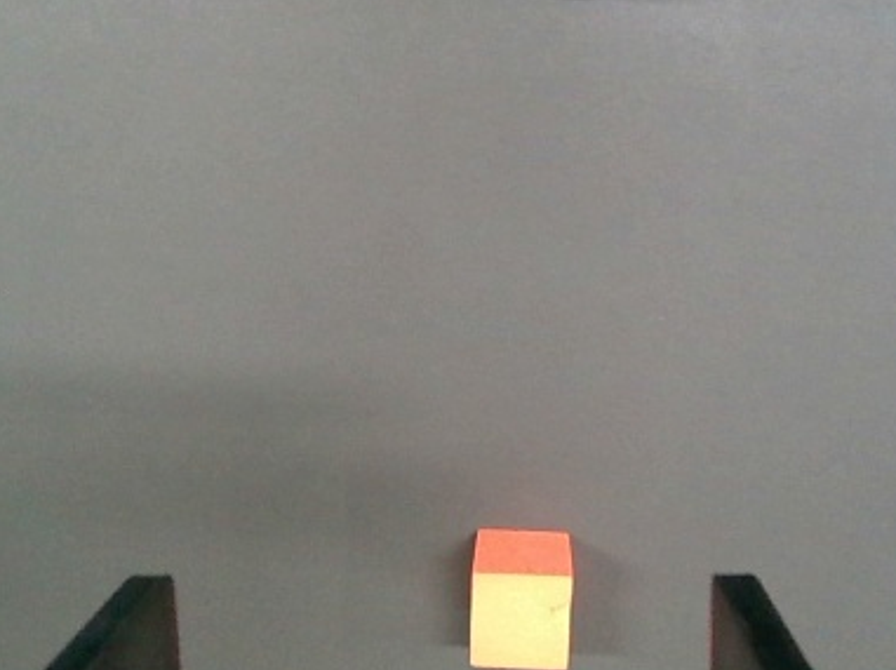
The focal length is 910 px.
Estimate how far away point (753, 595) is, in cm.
13.6
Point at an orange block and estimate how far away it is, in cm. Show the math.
Position in the image: (523, 565)
Opposite edges: (522, 532), (522, 668)
Apparent span = 668 − 532 = 136 px
Physical span ≈ 8.2 cm
Depth = focal length × physical span / apparent span = 910 × 8.2 / 136 = 54.9 cm
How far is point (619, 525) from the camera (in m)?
0.594
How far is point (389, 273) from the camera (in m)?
0.573
